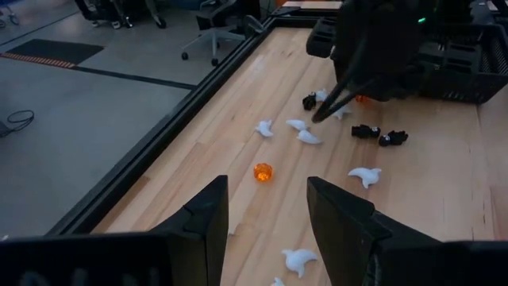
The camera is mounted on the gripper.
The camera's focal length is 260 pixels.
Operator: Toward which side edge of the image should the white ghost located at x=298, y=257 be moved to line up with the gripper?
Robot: Left
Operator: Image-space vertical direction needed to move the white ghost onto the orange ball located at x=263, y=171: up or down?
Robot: Up
